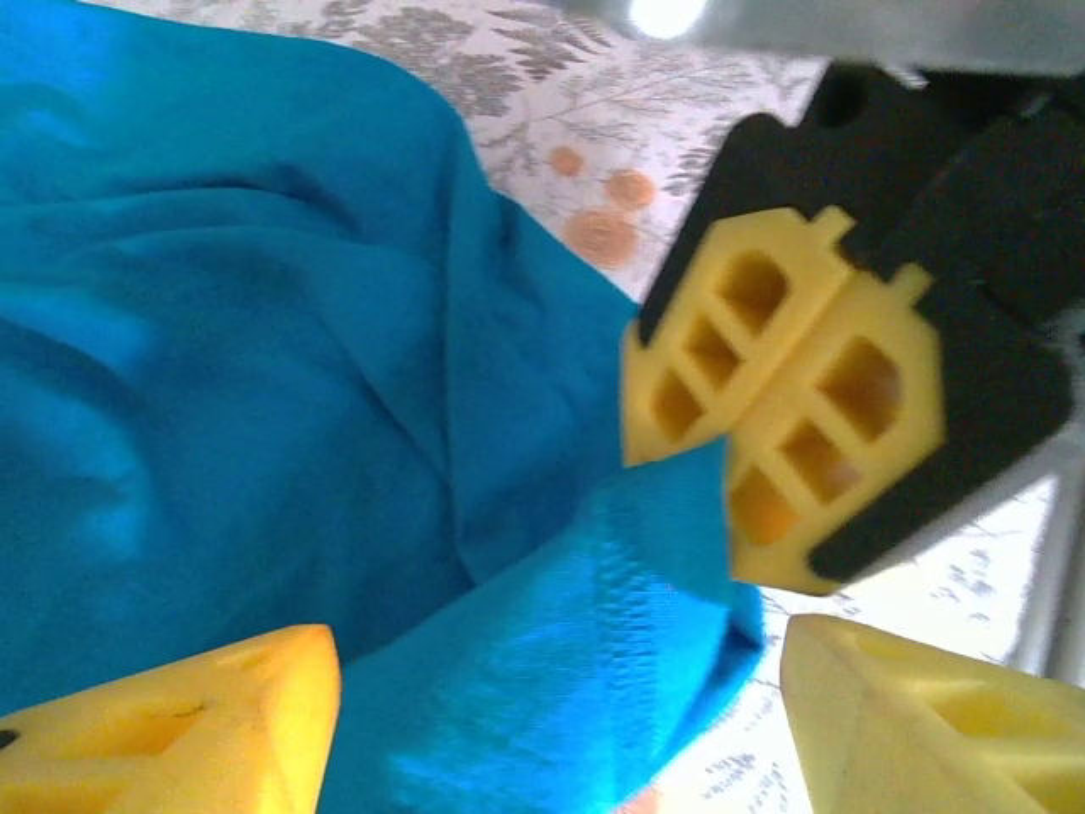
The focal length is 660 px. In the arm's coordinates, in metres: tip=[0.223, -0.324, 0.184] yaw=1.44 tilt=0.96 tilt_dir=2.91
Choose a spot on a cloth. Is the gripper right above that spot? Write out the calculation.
Cloth: pixel (311, 377)
Where the gripper would land: (550, 661)
Gap right in the picture ≈ -0.081 m
Gap up in the picture ≈ 0.126 m
Picture right, in the arm's axes = (cos(yaw), sin(yaw)) = (cos(1.44), sin(1.44)) = (0.130, 0.991)
Picture up, in the arm's axes = (-sin(yaw), cos(yaw)) = (-0.991, 0.130)
Move = gap right × picture right + gap up × picture up = -0.081 × (0.130, 0.991) + 0.126 × (-0.991, 0.130) = (-0.135, -0.064) m
Target = tip + move = (0.223, -0.324) + (-0.135, -0.064) = (0.088, -0.388) m
Length of the move = √((-0.135)² + (-0.064)²) = 0.149 m
Lined up (within 0.02 m)? 0.149 ≥ 0.02, so no
